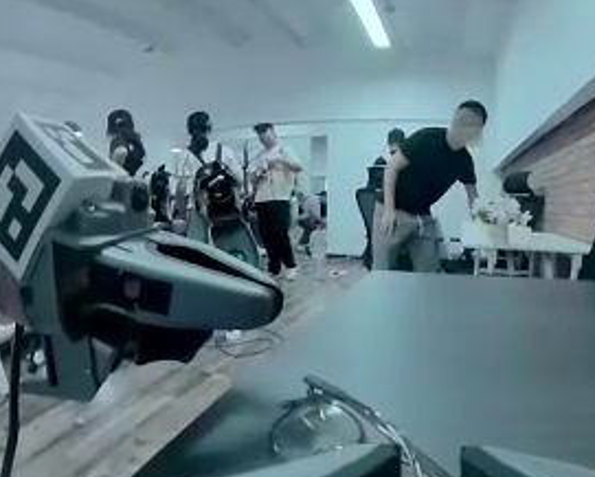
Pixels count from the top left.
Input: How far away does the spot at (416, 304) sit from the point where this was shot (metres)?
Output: around 0.439 metres
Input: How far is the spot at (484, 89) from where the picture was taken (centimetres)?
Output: around 388.8 centimetres
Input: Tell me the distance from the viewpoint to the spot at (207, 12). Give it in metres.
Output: around 4.218 metres
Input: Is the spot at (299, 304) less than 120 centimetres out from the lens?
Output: no
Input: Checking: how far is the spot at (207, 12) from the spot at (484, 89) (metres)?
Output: around 3.791 metres
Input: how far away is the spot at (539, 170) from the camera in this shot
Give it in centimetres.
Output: around 204.7 centimetres
